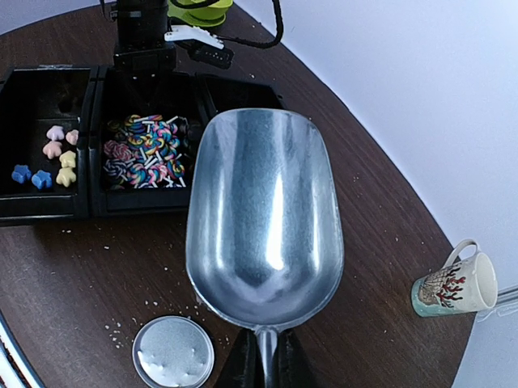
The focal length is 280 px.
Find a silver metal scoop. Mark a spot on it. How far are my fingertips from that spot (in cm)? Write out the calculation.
Where the fingertips would meet: at (267, 338), depth ~ 9.2 cm
Silver metal scoop: at (265, 240), depth ~ 10.6 cm
Forward = object depth - fingertip depth = 10.6 - 9.2 = 1.4 cm
Right of the fingertips ~ -0.1 cm
Down from the fingertips ~ -3.6 cm
Straight-line distance = sqrt(forward**2 + right**2 + down**2) = sqrt(1.4**2 + (-0.1)**2 + (-3.6)**2) = 3.9 cm
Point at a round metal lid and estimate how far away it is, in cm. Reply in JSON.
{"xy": [173, 351], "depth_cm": 24.7}
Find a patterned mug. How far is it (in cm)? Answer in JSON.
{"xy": [464, 287], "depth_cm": 31.6}
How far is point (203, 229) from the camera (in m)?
0.100
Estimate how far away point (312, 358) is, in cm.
30.4
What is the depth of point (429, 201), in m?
0.561
